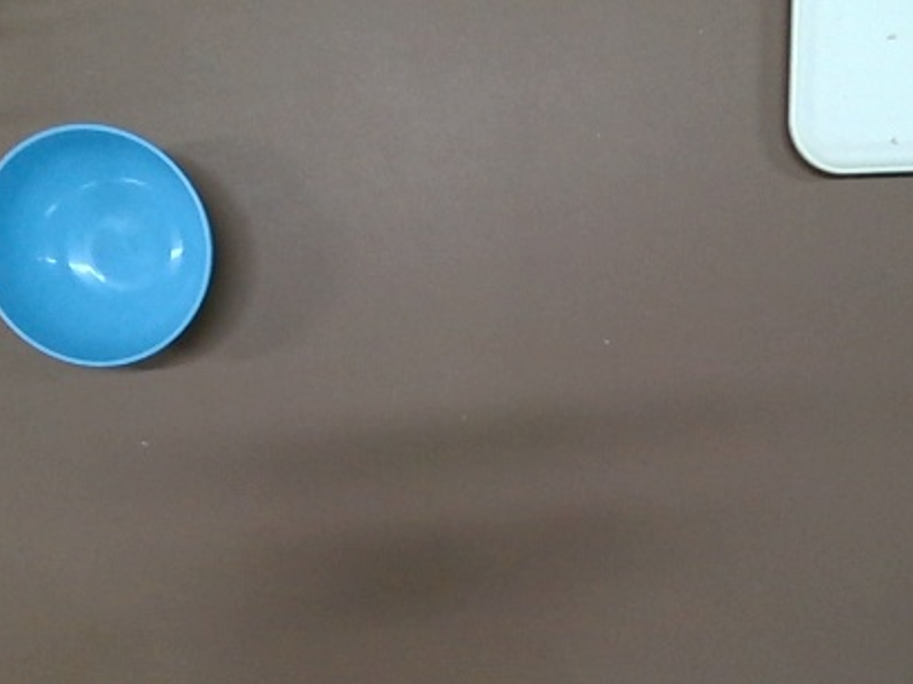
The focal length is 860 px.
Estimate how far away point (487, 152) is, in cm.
52.0
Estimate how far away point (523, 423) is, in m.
0.548
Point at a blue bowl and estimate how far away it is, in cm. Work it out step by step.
Location: (92, 225)
Edges: (93, 125), (93, 365)
Apparent size = 365 − 125 = 240 px
Real size ≈ 13.5 cm
Distance from the camera = focal length × real size / apparent size = 860 × 13.5 / 240 = 48.4 cm
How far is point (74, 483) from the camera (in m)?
0.556
